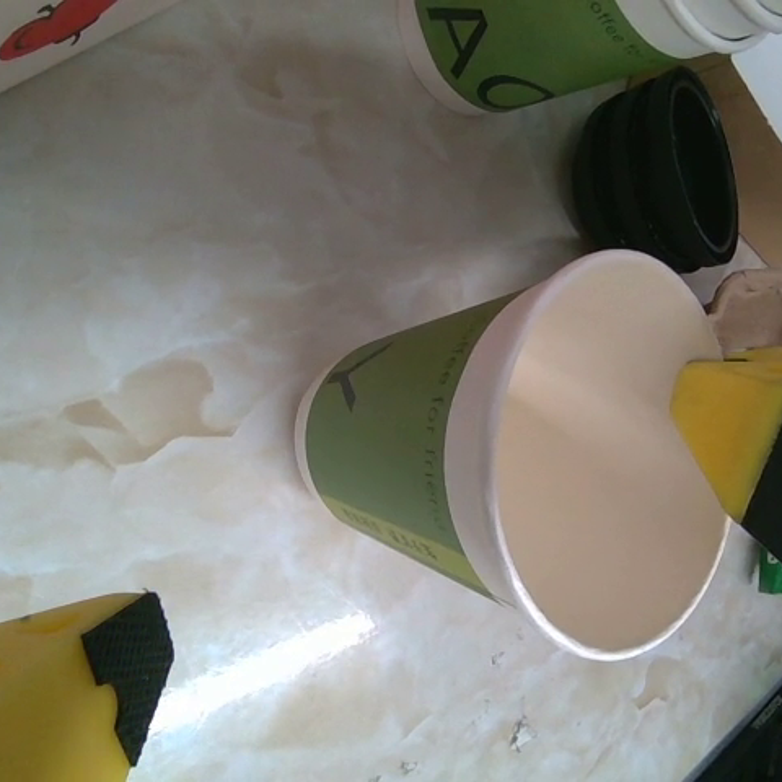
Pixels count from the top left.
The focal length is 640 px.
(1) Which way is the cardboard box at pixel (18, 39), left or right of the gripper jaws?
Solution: Confirmed: left.
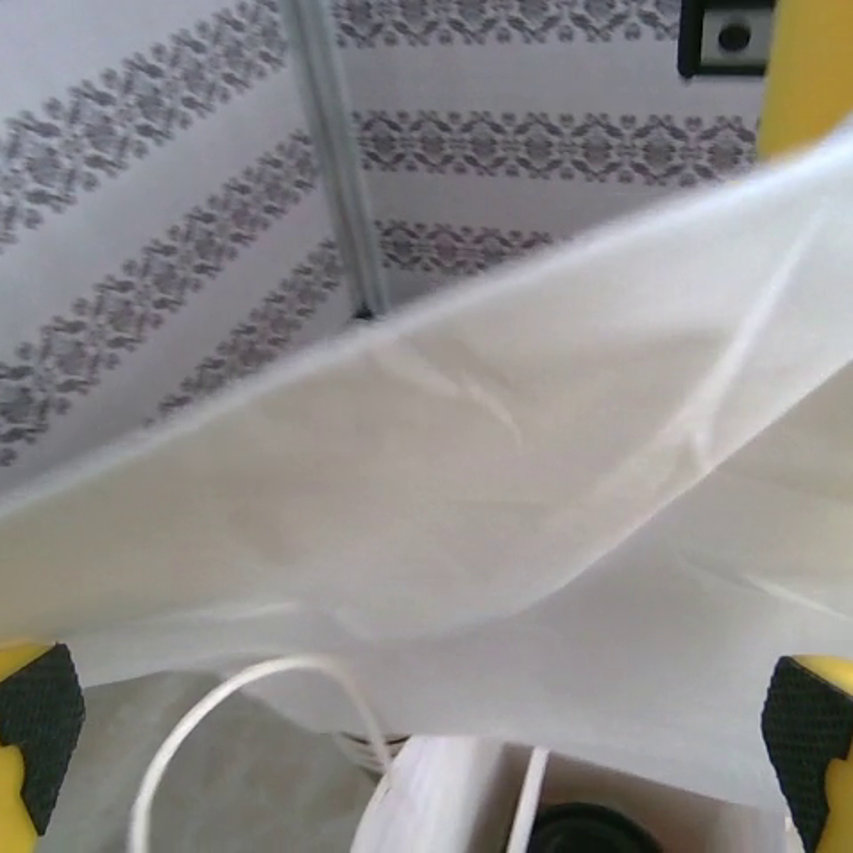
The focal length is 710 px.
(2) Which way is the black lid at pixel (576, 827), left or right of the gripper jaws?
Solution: Confirmed: right.
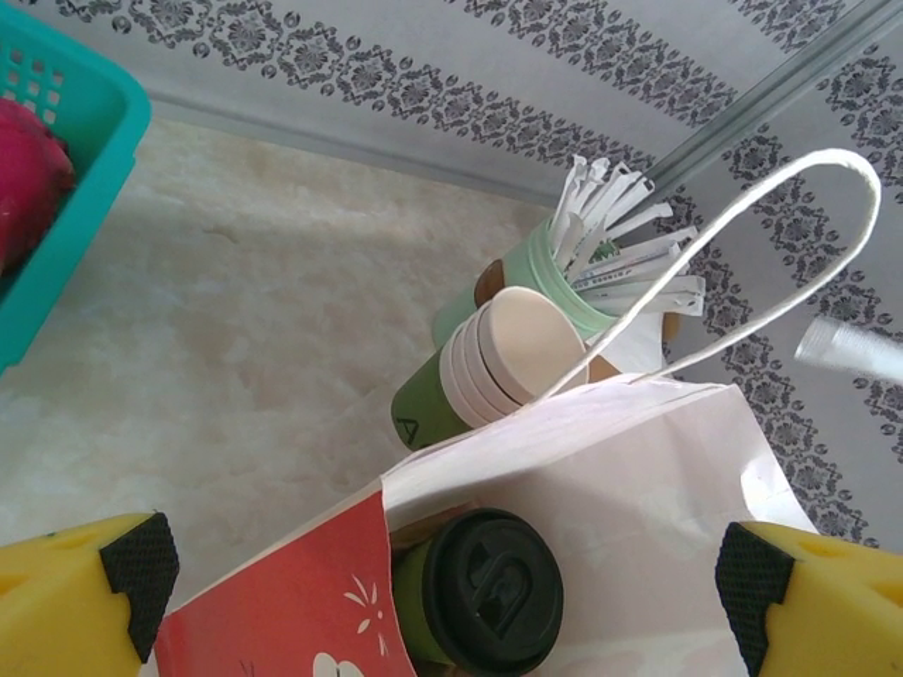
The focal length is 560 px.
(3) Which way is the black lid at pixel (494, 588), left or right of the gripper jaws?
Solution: Confirmed: right.
